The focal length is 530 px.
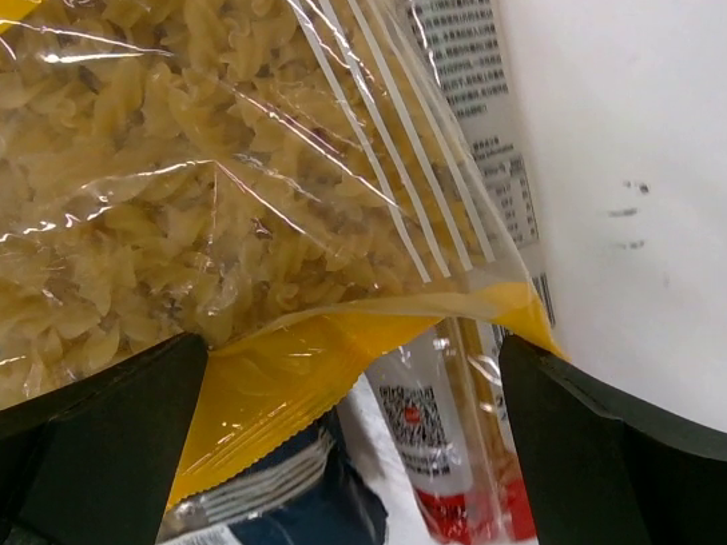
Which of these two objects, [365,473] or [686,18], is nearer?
[686,18]

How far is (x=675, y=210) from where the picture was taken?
0.202 meters

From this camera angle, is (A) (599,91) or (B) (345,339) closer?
(B) (345,339)

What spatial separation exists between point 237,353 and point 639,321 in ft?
0.537

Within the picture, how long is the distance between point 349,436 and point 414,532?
0.203 feet

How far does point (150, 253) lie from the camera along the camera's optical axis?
0.157 meters

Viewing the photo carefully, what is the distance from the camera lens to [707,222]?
20.3cm

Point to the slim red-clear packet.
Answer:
(465, 457)

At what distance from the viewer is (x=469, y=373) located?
0.178 m

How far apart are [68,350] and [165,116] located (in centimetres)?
7.6

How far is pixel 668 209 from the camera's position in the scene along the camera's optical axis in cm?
20.2

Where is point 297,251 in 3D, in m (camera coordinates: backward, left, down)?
(-0.155, 0.019, -0.006)

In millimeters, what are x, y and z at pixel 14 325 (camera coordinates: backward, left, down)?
(-159, 106, 16)

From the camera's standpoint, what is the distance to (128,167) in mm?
156

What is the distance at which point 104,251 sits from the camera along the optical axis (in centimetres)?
15.7

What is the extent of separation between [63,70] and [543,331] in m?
0.154

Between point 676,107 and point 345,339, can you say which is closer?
point 345,339

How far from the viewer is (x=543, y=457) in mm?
112
